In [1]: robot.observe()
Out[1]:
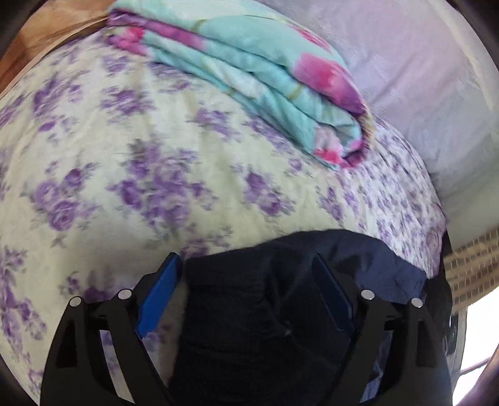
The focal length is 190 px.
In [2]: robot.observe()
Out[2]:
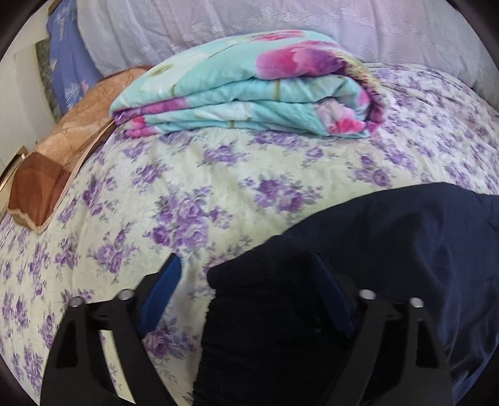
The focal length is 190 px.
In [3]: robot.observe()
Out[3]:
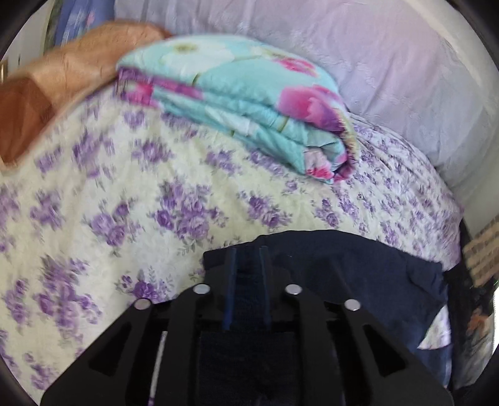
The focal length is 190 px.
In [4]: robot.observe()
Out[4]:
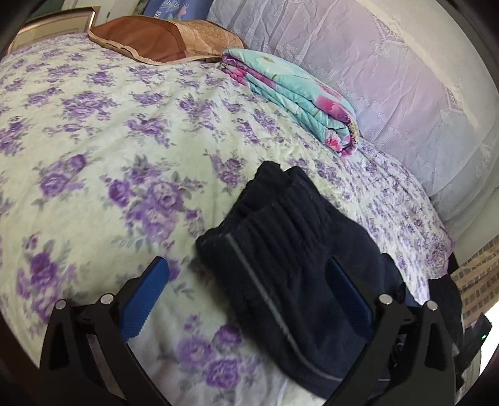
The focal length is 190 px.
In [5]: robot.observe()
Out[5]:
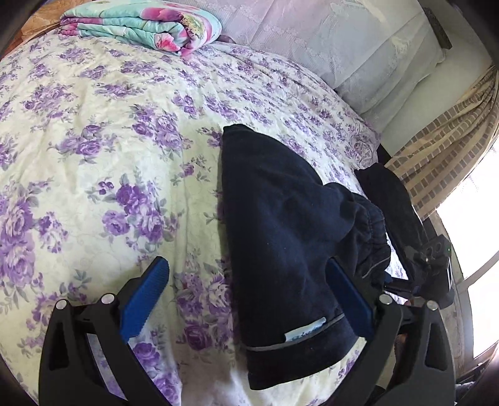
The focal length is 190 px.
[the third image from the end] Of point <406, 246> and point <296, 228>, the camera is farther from point <406, 246>.
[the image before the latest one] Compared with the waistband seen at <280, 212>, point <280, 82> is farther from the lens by thirty centimetres.
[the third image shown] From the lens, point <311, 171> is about twenty-seven centimetres away.
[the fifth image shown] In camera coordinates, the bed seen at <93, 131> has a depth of eleven centimetres.
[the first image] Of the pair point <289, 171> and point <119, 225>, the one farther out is point <289, 171>.
